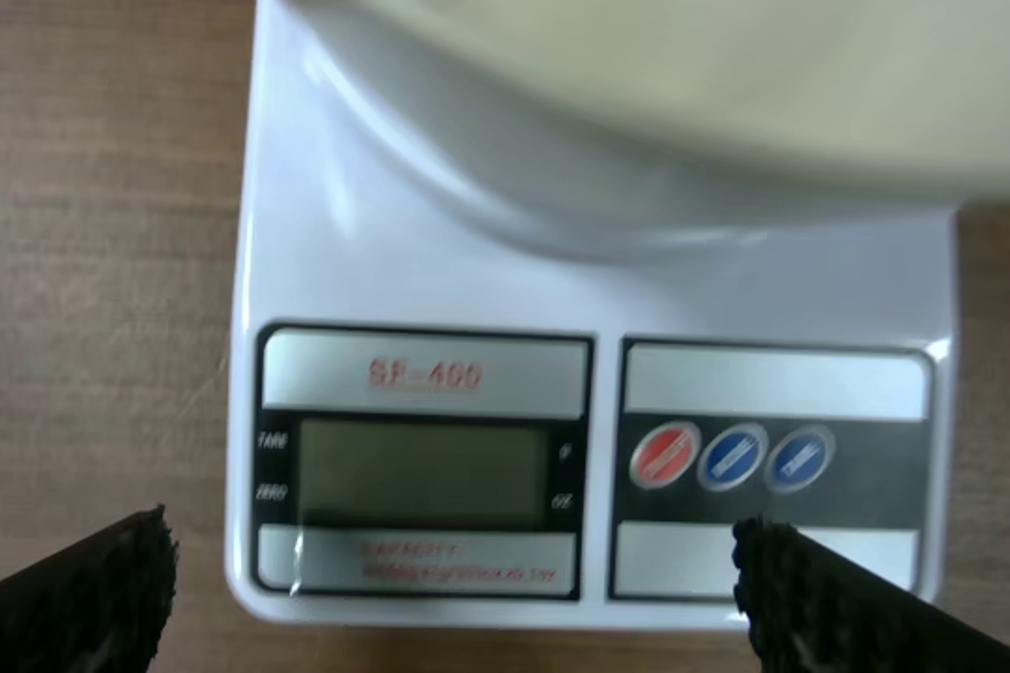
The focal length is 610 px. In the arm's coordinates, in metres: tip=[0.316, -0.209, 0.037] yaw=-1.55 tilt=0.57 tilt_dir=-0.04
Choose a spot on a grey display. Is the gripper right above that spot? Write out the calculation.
Grey display: at (421, 473)
Going straight down, the gripper lands at: (458, 519)
Error right in the image: about -0.008 m
Error up in the image: about 0.009 m
Image right, in the arm's axes = (cos(yaw), sin(yaw)) = (cos(-1.55), sin(-1.55)) = (0.021, -1.000)
Image up, in the arm's axes = (-sin(yaw), cos(yaw)) = (1.000, 0.021)
Move = error right * image right + error up * image up = -0.008 * (0.021, -1.000) + 0.009 * (1.000, 0.021) = (0.009, 0.008) m
New position = tip + move = (0.316, -0.209) + (0.009, 0.008) = (0.325, -0.201) m
Distance to move = sqrt(0.009^2 + 0.008^2) = 0.012 m
Lined up (within 0.02 m)? 0.012 < 0.02, so yes
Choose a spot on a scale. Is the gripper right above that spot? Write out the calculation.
Scale: at (429, 243)
Going straight down, the gripper lands at: (458, 519)
Error right in the image: about -0.007 m
Error up in the image: about 0.055 m
Image right, in the arm's axes = (cos(yaw), sin(yaw)) = (cos(-1.55), sin(-1.55)) = (0.021, -1.000)
Image up, in the arm's axes = (-sin(yaw), cos(yaw)) = (1.000, 0.021)
Move = error right * image right + error up * image up = -0.007 * (0.021, -1.000) + 0.055 * (1.000, 0.021) = (0.055, 0.008) m
New position = tip + move = (0.316, -0.209) + (0.055, 0.008) = (0.371, -0.201) m
Distance to move = sqrt(0.055^2 + 0.008^2) = 0.056 m
Lined up (within 0.02 m)? 0.056 >= 0.02, so no
